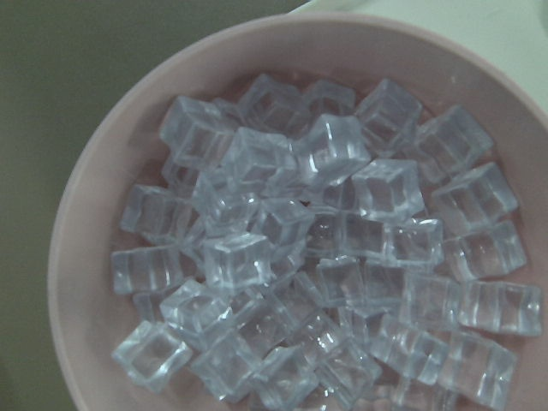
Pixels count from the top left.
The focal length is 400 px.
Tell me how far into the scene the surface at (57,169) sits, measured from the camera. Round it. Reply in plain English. The surface at (57,169) lies at roughly 26 cm from the camera.
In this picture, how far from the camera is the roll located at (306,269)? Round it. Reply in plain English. I can't tell, because I don't see any roll.
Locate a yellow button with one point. I can't spot any yellow button.
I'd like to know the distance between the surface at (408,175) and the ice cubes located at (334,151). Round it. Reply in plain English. The surface at (408,175) and the ice cubes located at (334,151) sit about 3 cm from each other.
